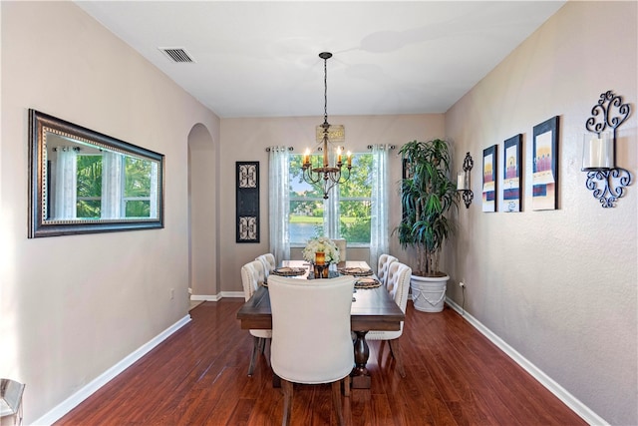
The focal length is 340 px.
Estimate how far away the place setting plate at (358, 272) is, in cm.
341.4
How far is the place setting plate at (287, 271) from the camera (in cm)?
334.4
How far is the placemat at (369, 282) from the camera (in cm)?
297.1
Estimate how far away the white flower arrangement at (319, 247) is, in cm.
296.9
